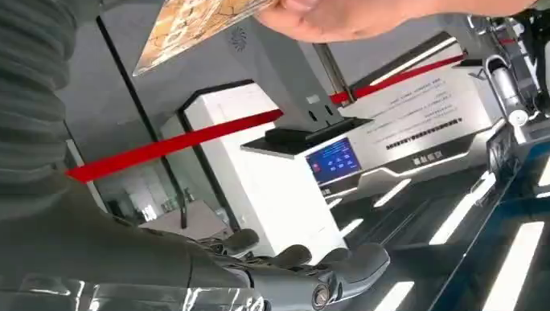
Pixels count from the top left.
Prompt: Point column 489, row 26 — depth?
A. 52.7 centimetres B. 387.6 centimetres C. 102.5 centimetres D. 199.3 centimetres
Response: D.

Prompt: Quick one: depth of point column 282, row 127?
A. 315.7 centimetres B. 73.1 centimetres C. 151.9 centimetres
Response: C.

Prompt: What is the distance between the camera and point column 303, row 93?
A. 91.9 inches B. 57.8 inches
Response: B.

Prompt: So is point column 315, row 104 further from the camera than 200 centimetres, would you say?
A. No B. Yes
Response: A.

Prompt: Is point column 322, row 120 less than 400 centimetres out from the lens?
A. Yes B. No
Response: A.

